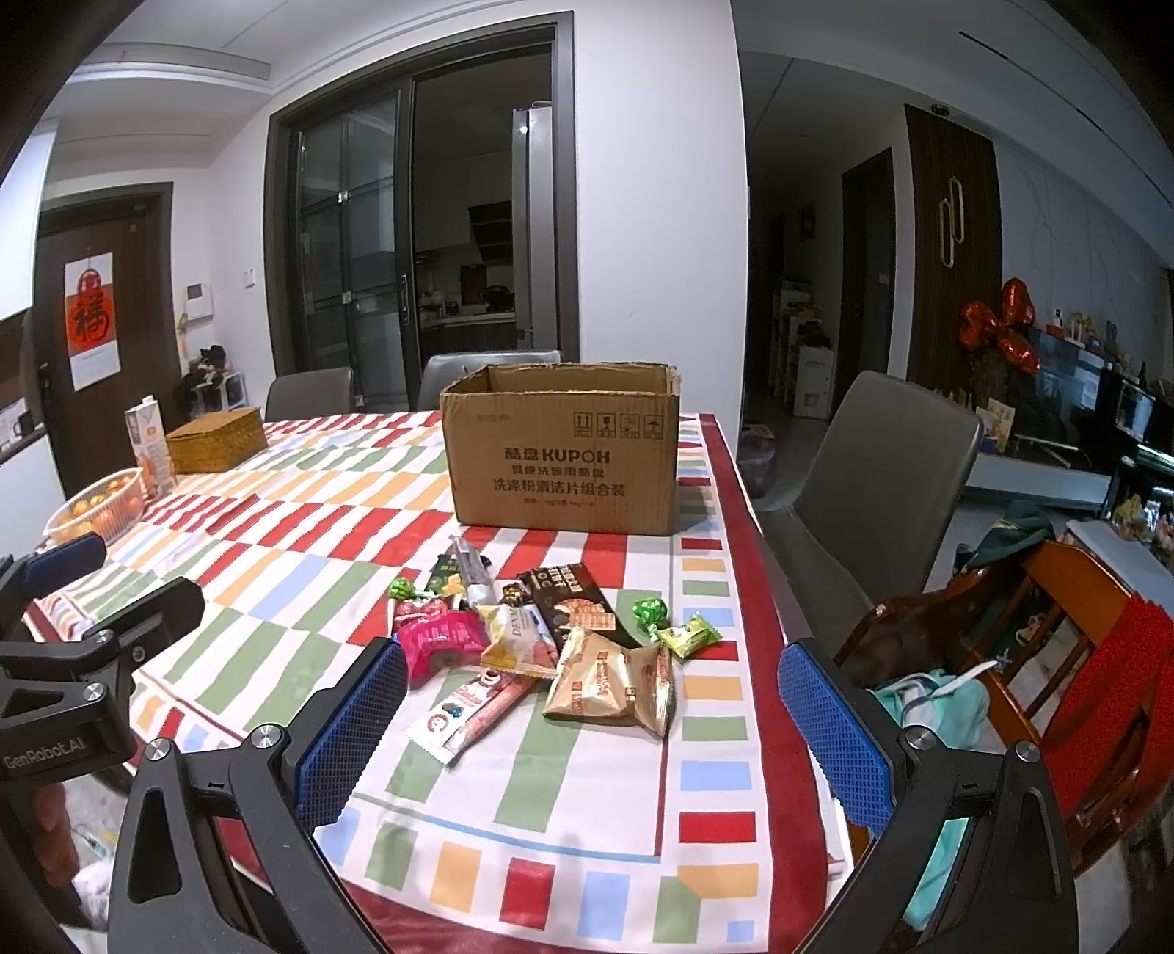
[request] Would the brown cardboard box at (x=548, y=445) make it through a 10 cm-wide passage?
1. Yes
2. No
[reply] 2.
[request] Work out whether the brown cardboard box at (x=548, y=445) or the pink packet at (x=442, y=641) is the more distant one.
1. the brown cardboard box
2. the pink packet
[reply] 1.
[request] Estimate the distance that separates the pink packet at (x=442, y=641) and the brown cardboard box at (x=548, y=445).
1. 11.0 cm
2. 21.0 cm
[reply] 2.
